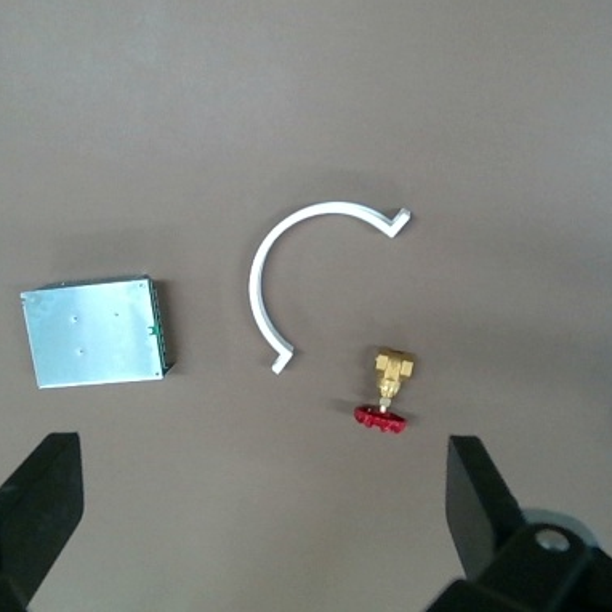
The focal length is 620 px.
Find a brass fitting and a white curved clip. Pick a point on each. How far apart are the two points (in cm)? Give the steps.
Brass fitting: at (396, 364), depth ≈ 58.4 cm
White curved clip: at (335, 207), depth ≈ 58.5 cm
Gap in the image plane ≈ 15.8 cm
Depth gap = 58.5 − 58.4 = 0.1 cm
Straight-line distance = √(gap in the image plane² + depth gap²) = √(15.8² + 0.1²) = 15.8 cm
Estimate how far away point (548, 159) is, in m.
0.57
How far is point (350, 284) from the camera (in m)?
0.60
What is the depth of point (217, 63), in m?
0.59
